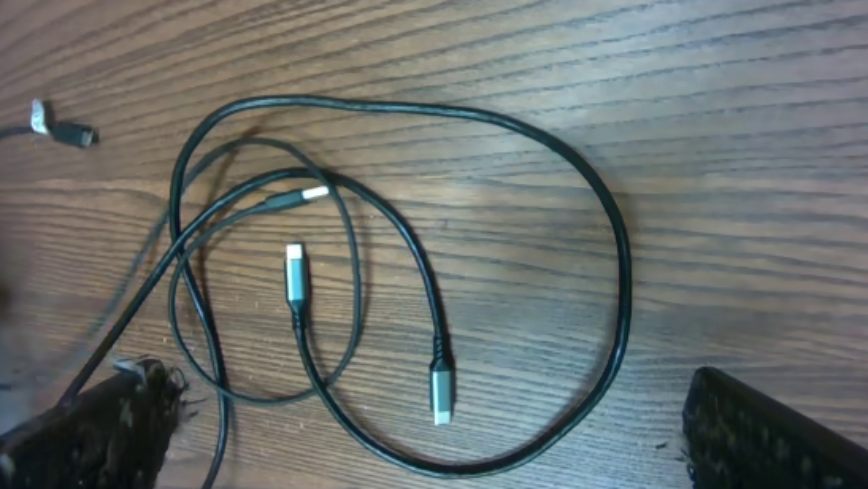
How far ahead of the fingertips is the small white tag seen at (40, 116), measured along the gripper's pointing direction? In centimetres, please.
21.8 cm from the fingertips.
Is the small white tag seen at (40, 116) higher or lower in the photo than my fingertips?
In the photo, the small white tag seen at (40, 116) appears higher than the fingertips.
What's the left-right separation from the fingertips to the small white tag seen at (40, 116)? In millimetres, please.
Estimate: 234 mm left.
